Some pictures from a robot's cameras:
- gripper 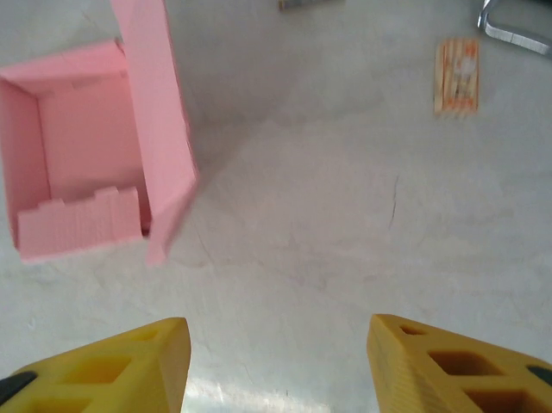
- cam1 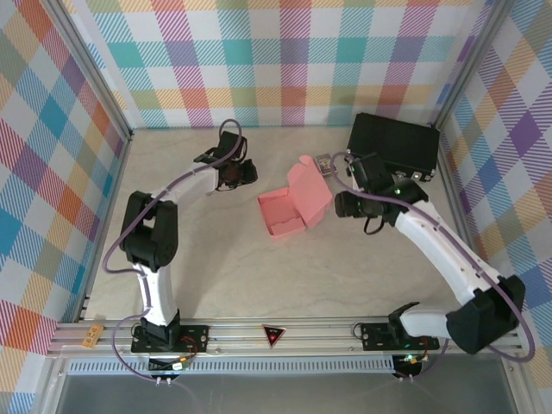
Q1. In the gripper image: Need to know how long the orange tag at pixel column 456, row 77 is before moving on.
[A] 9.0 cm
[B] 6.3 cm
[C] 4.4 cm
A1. [B] 6.3 cm

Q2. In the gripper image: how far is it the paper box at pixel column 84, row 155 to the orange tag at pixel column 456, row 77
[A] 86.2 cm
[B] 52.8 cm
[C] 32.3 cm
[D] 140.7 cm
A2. [C] 32.3 cm

